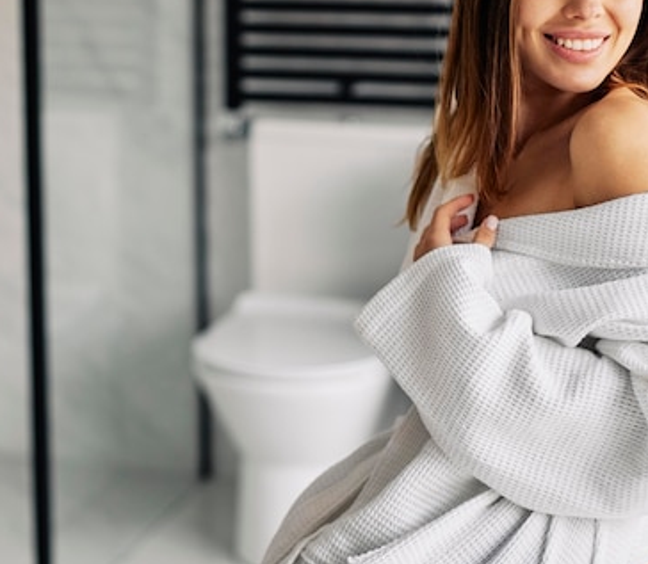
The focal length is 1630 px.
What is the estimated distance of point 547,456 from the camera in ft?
5.51

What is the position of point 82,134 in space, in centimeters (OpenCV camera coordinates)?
(-50, -31, 336)

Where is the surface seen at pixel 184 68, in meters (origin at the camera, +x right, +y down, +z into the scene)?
(-0.33, -0.50, 3.83)

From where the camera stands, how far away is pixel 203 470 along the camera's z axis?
412 cm

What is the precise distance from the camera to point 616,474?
1668 mm

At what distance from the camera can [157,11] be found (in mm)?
3659

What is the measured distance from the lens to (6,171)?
3.67 metres

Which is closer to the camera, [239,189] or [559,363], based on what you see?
[559,363]

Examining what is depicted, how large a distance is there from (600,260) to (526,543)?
1.05ft

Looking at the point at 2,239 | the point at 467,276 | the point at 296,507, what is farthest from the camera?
the point at 2,239

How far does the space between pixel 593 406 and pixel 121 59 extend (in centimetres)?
208

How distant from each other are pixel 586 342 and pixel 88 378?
196 cm

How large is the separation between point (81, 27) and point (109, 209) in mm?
429

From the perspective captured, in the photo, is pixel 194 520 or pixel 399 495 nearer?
pixel 399 495

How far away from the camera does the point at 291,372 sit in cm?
329

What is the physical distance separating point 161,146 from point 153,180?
0.08 meters

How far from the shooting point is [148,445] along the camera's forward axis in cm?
386

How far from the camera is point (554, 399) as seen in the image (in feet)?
5.43

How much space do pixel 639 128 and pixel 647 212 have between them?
0.09 meters

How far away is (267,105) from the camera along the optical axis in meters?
3.90

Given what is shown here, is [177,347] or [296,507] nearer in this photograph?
[296,507]

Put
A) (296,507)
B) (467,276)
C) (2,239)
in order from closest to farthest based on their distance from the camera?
(467,276)
(296,507)
(2,239)

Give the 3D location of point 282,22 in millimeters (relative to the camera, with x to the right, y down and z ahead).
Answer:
(-99, -613, 3830)
